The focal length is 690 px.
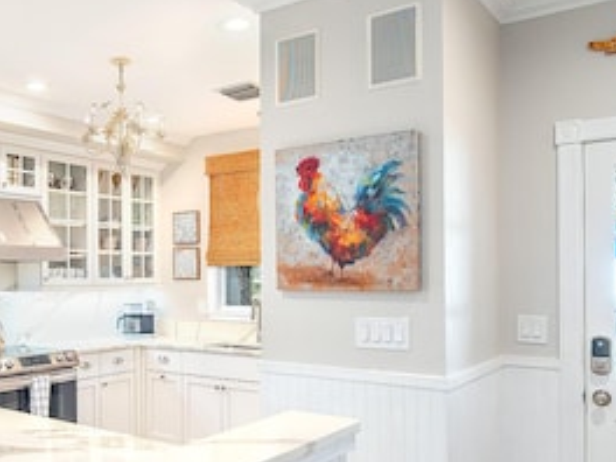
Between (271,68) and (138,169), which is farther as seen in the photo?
(138,169)

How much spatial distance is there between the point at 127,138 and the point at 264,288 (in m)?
1.07

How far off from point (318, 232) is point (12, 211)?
2.58 m

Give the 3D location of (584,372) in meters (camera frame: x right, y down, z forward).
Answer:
(1.15, 0.62, 3.26)

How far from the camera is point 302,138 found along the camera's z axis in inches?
116

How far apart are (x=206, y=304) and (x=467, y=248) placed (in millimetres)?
3167

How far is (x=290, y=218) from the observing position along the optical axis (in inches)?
115

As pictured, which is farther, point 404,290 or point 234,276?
point 234,276

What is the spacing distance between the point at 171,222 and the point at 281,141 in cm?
306

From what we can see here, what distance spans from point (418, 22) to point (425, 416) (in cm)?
146

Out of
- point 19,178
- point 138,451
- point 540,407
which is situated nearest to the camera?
point 138,451

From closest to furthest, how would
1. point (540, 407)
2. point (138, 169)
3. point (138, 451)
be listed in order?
point (138, 451) → point (540, 407) → point (138, 169)

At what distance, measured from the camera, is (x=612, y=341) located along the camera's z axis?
324 centimetres

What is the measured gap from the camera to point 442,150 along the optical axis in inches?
106

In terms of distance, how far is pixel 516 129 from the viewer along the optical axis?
11.3 feet

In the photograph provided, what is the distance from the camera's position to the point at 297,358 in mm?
2932

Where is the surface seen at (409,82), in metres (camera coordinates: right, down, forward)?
(0.35, -0.54, 2.75)

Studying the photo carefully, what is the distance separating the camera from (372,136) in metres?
2.78

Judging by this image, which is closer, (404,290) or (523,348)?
(404,290)

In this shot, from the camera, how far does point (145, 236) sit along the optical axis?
576 cm

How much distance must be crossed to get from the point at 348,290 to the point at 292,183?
507mm

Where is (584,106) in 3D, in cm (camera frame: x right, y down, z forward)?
(114, -52, 333)

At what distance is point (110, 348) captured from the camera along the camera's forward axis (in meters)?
4.69
